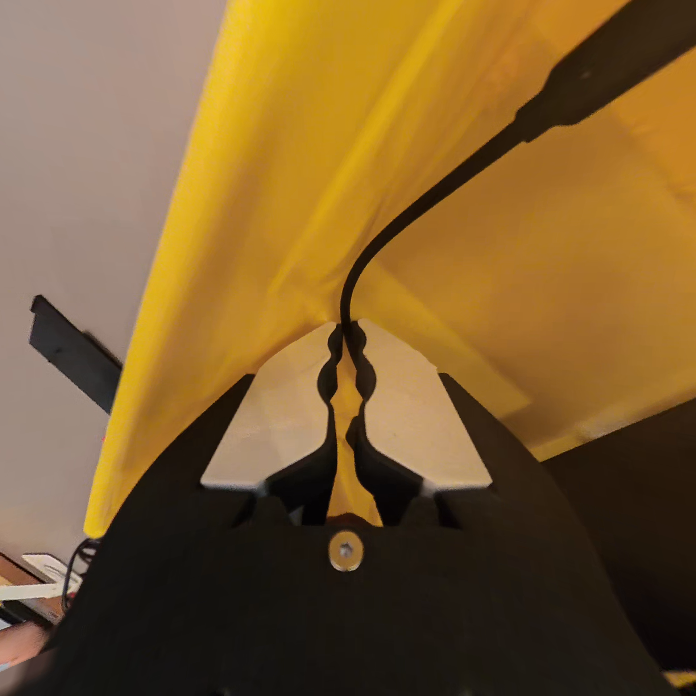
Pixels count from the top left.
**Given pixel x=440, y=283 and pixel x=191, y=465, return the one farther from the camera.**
pixel x=440, y=283

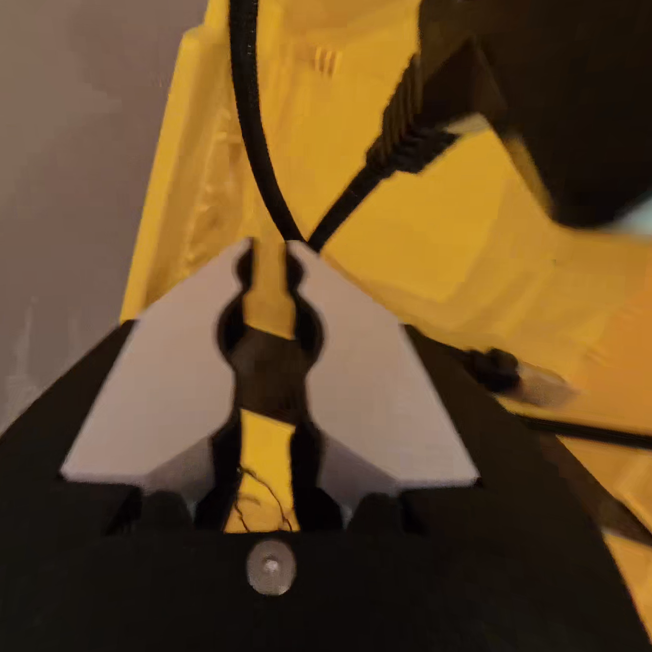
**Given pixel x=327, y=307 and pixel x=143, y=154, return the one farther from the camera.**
pixel x=143, y=154

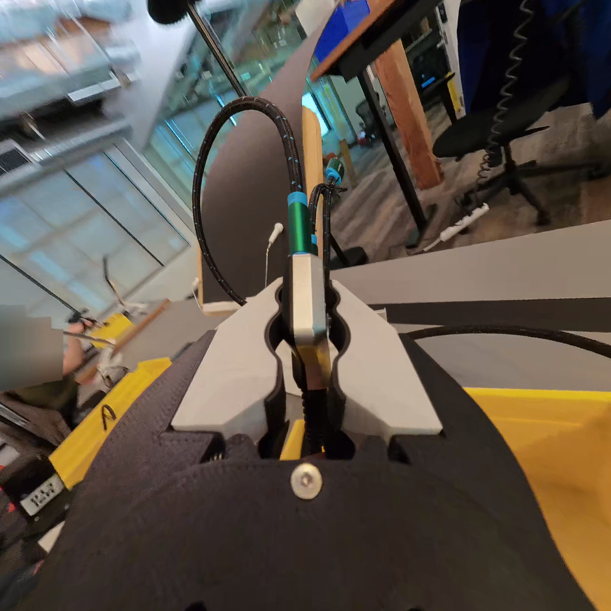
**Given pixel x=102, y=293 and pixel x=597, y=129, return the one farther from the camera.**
pixel x=102, y=293

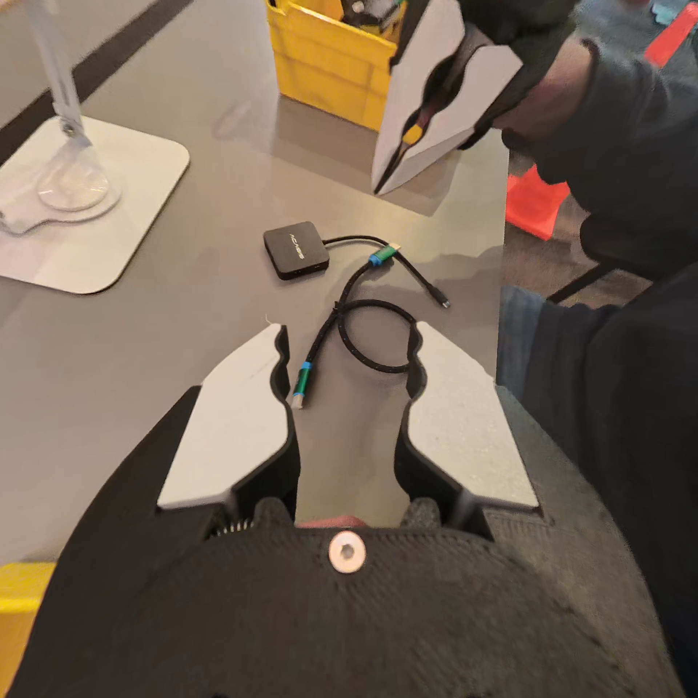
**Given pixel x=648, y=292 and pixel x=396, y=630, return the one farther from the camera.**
pixel x=648, y=292

